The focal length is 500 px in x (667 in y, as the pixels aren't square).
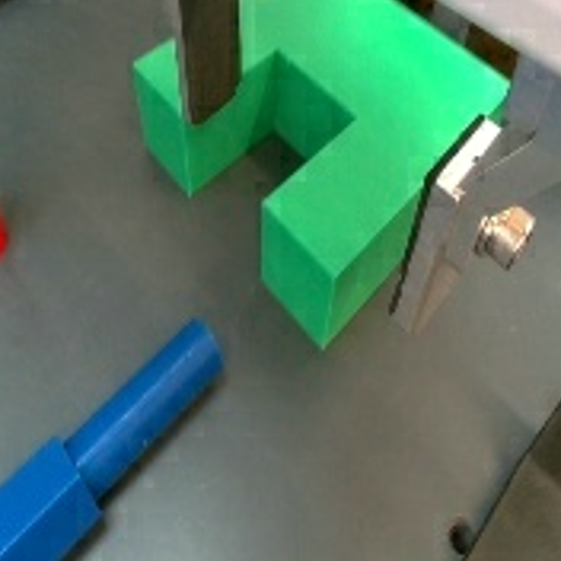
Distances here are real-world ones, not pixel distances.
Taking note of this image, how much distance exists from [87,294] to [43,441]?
4.1cm

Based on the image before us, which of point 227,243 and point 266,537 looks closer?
point 266,537

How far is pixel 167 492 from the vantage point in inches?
5.54

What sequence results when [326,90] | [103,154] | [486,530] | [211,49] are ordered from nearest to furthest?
1. [486,530]
2. [211,49]
3. [326,90]
4. [103,154]

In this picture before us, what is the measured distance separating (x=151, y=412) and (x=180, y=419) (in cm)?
1.7

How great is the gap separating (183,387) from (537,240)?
0.458 feet

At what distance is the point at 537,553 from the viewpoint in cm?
13.2

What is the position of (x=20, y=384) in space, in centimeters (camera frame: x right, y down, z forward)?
(-8.1, 2.4, 15.3)

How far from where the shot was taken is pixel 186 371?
140mm

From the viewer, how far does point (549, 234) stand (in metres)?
0.193

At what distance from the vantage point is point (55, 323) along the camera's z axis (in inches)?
6.45

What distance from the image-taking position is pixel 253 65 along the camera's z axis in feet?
0.603

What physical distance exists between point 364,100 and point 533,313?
8.2 cm

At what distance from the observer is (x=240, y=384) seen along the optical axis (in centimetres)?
15.7

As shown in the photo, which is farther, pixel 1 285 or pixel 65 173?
pixel 65 173

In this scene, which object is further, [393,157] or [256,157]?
[256,157]

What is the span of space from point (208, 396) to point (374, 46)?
117 millimetres

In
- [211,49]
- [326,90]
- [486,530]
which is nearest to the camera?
[486,530]

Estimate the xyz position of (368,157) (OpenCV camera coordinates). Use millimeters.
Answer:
(29, -30, 164)

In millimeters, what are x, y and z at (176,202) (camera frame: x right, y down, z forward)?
(-40, -22, 191)

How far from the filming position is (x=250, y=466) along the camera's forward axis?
0.477ft

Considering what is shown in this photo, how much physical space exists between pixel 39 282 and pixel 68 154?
0.048 metres

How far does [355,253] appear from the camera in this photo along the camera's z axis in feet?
0.477
